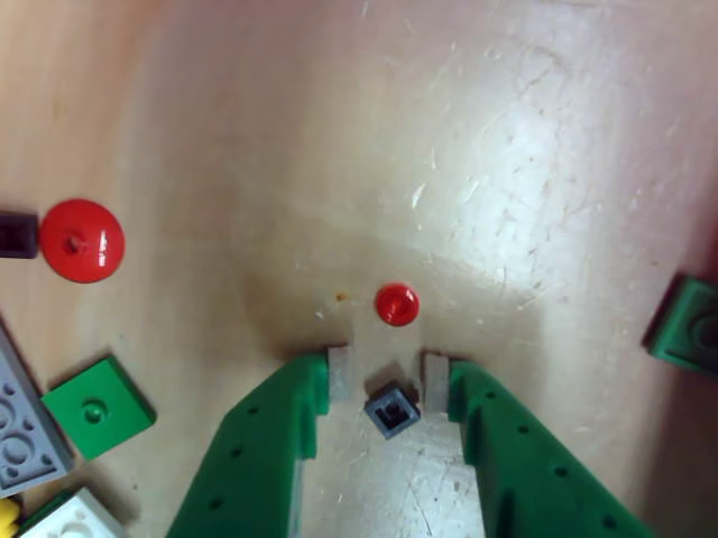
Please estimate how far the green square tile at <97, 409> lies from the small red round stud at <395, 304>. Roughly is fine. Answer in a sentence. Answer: Taking depth into account, the green square tile at <97, 409> and the small red round stud at <395, 304> are 5 centimetres apart.
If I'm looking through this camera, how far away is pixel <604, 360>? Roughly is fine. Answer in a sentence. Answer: From the lens, pixel <604, 360> is about 6 centimetres away.
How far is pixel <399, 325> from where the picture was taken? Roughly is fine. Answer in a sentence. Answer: Pixel <399, 325> is at a depth of 6 centimetres.
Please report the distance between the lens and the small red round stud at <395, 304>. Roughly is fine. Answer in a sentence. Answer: From the viewpoint of this photo, the small red round stud at <395, 304> is 6 centimetres away.
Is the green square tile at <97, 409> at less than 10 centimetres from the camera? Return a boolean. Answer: True
